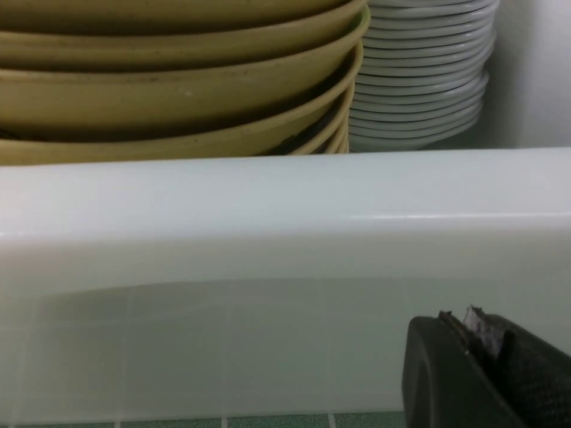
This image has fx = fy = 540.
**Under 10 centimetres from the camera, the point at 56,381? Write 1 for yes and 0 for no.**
0

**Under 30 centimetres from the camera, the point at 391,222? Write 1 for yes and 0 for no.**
1

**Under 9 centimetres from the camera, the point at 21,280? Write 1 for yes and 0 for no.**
0

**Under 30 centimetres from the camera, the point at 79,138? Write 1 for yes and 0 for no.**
1

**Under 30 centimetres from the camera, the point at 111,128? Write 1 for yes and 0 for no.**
1

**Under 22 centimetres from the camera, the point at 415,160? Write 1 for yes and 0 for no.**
1

